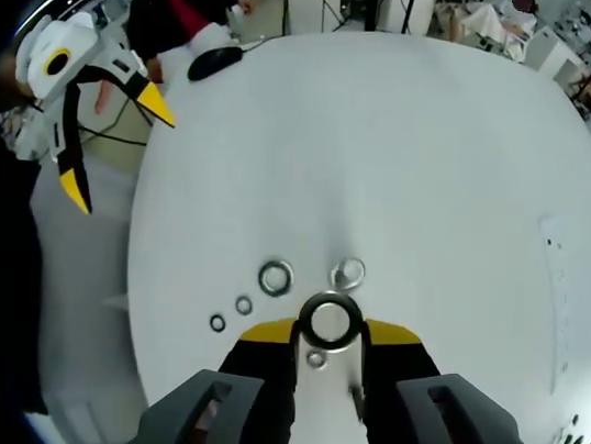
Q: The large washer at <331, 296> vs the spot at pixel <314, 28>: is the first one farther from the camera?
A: Nope.
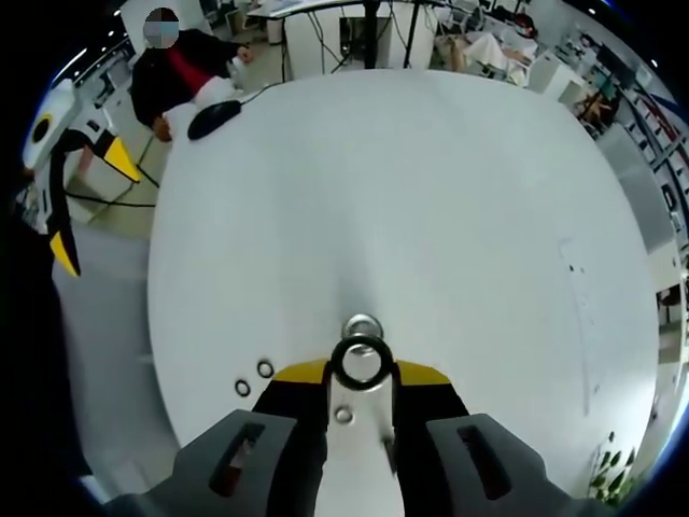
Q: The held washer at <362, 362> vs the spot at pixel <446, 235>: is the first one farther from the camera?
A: Nope.
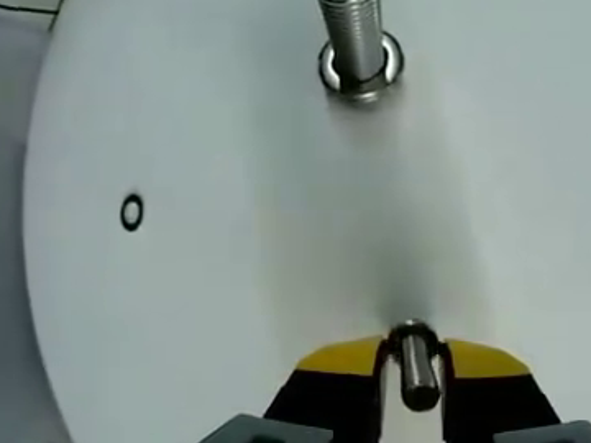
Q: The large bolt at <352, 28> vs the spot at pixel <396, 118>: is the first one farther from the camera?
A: Nope.
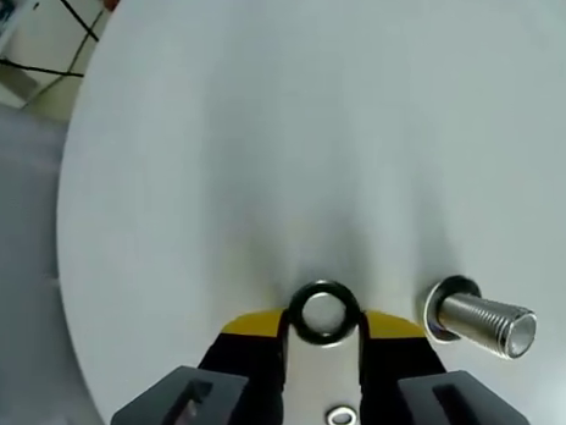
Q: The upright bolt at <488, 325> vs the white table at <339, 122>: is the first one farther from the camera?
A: Nope.
